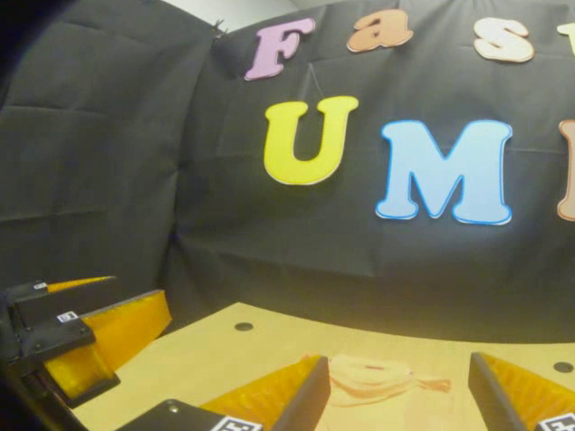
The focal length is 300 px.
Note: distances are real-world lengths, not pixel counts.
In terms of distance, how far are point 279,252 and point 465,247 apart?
537 millimetres

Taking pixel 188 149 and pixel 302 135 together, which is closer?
pixel 302 135

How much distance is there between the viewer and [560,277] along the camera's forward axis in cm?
45.3

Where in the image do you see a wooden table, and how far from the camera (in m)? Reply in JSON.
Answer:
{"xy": [198, 353], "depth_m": 0.601}

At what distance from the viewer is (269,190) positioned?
0.920m

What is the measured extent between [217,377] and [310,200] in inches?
23.00

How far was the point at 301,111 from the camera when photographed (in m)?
0.885

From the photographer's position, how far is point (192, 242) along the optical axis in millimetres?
1106

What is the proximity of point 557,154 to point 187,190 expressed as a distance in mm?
1251

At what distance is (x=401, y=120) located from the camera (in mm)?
721

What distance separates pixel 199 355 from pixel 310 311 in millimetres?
375

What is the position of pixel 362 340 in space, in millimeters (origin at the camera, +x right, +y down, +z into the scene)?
(168, 354, 650)

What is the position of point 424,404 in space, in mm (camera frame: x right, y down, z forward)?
(199, 372, 359)

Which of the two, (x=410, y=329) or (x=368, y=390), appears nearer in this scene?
(x=368, y=390)

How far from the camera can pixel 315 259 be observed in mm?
819

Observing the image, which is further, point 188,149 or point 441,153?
point 188,149

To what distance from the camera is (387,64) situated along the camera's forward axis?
76.2 cm

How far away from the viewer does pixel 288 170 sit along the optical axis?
34.84 inches
